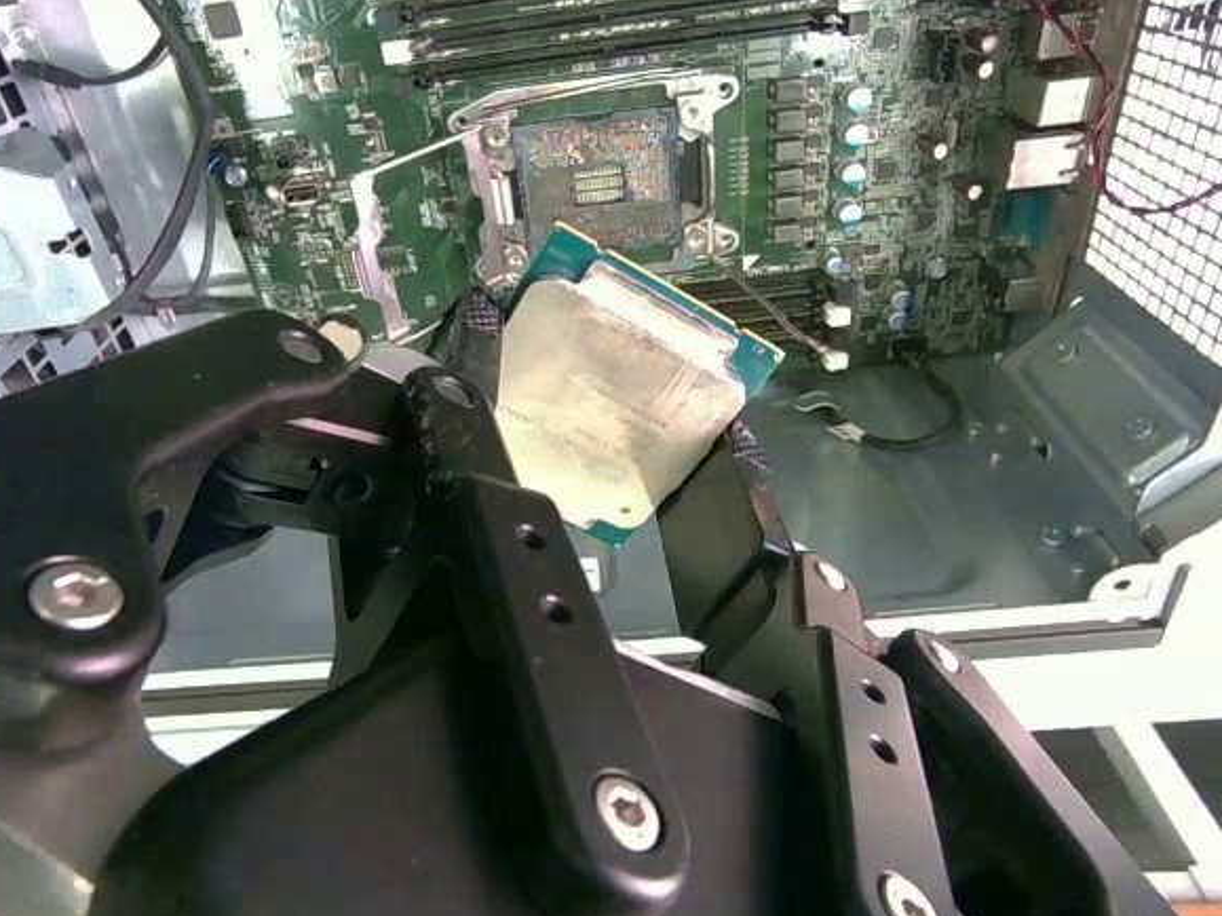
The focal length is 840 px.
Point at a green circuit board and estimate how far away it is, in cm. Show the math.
Pixel: (803, 184)
Opposite edges: (224, 154), (980, 154)
Size in pixels = 980 − 224 = 756 px
True size ≈ 27.6 cm
Depth = focal length × true size / size in pixels = 840 × 27.6 / 756 = 30.7 cm
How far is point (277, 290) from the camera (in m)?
0.339
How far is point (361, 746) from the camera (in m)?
0.064
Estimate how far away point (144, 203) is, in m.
0.333
